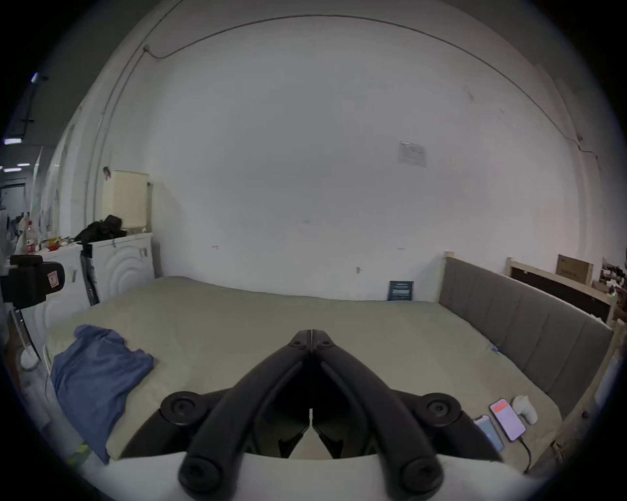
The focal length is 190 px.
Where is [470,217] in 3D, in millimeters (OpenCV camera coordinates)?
(1133, -245, 1018)

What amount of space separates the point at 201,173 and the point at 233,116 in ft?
1.52

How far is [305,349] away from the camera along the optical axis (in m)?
0.09

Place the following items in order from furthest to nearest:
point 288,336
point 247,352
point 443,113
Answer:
point 443,113 → point 288,336 → point 247,352

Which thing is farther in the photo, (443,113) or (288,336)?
(443,113)

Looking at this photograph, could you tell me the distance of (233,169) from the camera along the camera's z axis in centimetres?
106.9

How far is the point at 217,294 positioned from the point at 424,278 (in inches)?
52.02

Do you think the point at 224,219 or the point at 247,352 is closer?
the point at 247,352

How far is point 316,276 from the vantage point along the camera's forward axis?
1.14 metres

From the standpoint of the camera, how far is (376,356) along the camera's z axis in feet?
1.88

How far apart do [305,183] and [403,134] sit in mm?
744

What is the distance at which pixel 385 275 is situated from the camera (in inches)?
43.91

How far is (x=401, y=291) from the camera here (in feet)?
3.68

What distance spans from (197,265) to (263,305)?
65.9 cm

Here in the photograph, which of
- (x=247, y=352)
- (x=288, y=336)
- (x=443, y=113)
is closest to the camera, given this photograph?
(x=247, y=352)

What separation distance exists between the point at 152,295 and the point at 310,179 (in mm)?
1175

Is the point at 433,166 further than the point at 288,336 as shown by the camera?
Yes

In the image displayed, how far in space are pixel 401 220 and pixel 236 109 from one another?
137.6cm

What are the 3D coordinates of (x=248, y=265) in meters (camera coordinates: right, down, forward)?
(-0.426, 0.094, 1.157)

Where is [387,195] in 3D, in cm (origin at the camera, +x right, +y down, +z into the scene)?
(45.2, -33.7, 104.9)

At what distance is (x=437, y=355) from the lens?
0.53m

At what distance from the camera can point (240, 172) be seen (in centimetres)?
106.9

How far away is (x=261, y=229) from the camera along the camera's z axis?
111.8 centimetres
